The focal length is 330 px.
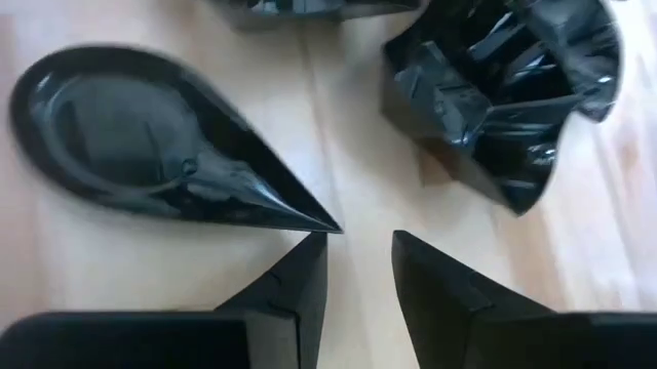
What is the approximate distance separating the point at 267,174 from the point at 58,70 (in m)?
0.06

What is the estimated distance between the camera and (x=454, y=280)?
2.79 inches

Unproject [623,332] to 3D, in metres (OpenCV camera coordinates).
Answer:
(0.032, 0.016, 0.036)

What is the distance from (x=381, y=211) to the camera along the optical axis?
0.14m

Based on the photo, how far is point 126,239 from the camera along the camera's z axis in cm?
10.9

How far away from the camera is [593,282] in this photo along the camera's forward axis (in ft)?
0.60

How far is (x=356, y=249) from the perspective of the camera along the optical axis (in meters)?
0.14

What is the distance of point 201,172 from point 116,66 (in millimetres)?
39

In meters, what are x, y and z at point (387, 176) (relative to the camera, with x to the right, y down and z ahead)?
(0.026, -0.004, 0.149)

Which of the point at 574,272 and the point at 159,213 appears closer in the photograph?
the point at 159,213

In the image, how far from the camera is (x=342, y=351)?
12.6cm

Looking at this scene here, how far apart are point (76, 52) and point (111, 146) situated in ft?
0.09

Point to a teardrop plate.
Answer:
(144,138)

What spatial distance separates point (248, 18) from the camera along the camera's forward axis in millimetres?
125

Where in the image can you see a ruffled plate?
(514, 92)

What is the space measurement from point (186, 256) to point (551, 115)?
0.15 meters

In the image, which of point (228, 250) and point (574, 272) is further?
point (574, 272)

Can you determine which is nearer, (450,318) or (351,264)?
(450,318)

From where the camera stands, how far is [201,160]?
0.337 feet
